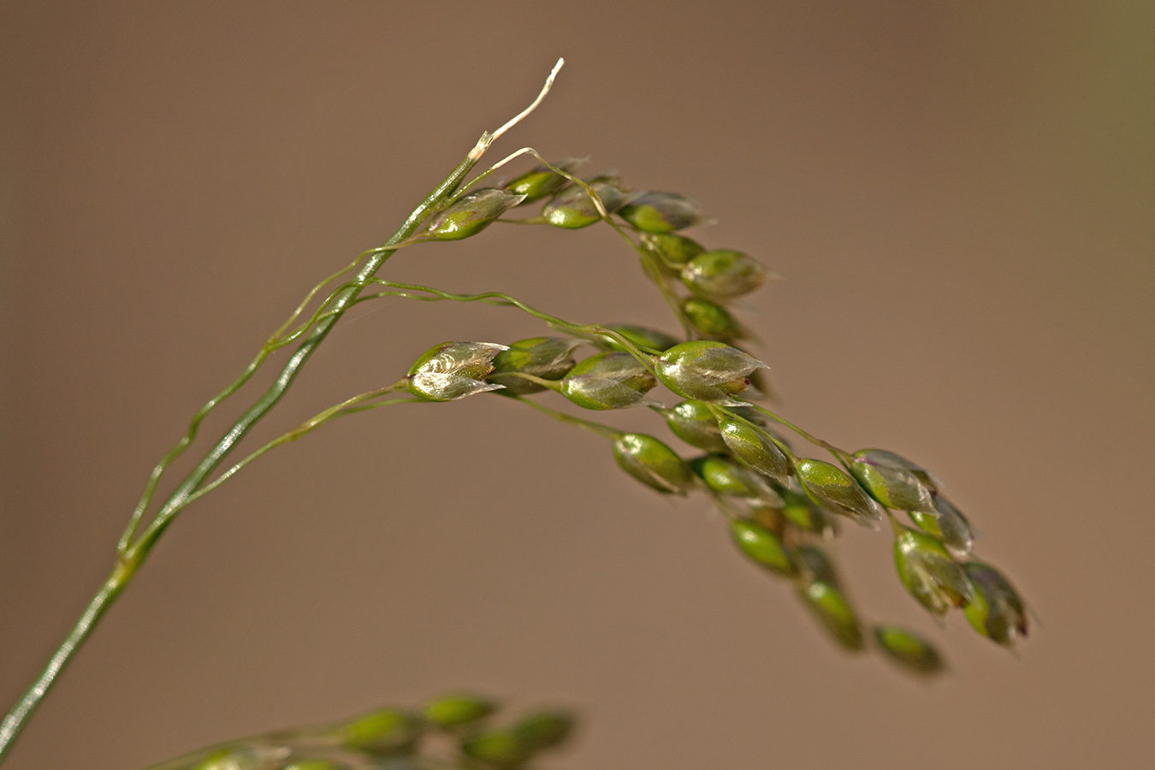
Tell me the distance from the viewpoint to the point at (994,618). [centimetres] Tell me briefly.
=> From where the picture was taken, the point at (994,618) is about 3.7 cm away.
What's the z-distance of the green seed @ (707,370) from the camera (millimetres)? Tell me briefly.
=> Seen from the camera, the green seed @ (707,370) lies at a depth of 33 mm.
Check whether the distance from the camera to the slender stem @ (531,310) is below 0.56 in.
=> no
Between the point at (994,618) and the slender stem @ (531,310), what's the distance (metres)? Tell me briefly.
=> Taking depth into account, the point at (994,618) and the slender stem @ (531,310) are 0.021 m apart.
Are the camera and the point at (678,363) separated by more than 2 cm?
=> yes
